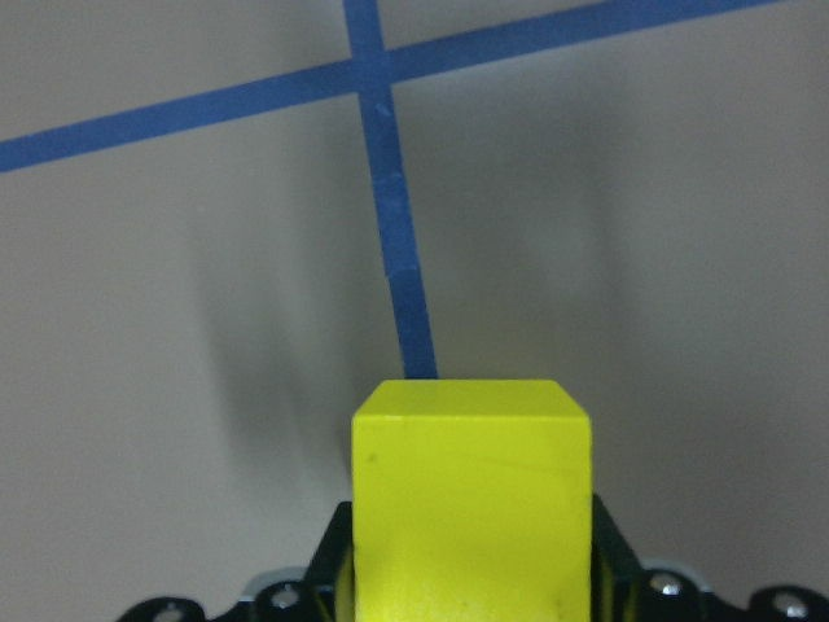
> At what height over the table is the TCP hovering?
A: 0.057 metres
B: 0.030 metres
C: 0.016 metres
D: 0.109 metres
C
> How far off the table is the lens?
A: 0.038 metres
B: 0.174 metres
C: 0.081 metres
B
